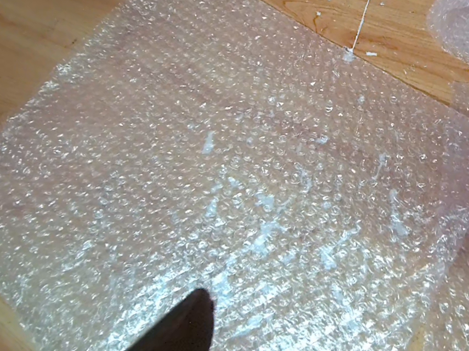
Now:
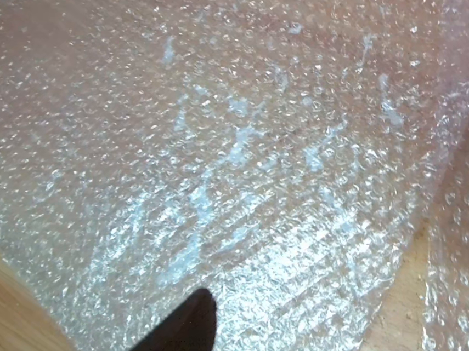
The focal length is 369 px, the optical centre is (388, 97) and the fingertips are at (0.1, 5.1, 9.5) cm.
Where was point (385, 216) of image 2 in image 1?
[387, 318]
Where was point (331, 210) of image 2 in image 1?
[340, 307]
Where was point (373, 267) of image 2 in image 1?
out of view
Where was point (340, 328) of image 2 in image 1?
out of view
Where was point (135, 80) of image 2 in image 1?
[175, 166]
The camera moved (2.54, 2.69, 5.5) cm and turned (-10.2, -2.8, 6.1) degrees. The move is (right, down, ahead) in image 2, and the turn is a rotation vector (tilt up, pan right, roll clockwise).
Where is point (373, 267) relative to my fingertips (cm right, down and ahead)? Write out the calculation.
Same point in image 1: out of view, so can't triangulate
Estimated depth ≈ 20.2 cm
Right of the camera ≈ -0.8 cm
Down from the camera ≈ 8.7 cm
Offset = (right, down, depth) − fingertips = (-0.8, 8.7, 20.2) − (0.1, 5.1, 9.5) = (-0.9, 3.6, 10.7) cm
If I closed now, would that point be between the fingertips? no
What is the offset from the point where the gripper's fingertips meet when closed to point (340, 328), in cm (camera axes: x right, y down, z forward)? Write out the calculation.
Same point in image 1: out of view, so can't triangulate
Estimated depth ≈ 19.8 cm
Right of the camera ≈ -2.6 cm
Down from the camera ≈ 11.6 cm
Offset = (right, down, depth) − fingertips = (-2.6, 11.6, 19.8) − (0.1, 5.1, 9.5) = (-2.7, 6.5, 10.3) cm
If I closed now, would that point be between the fingertips? no
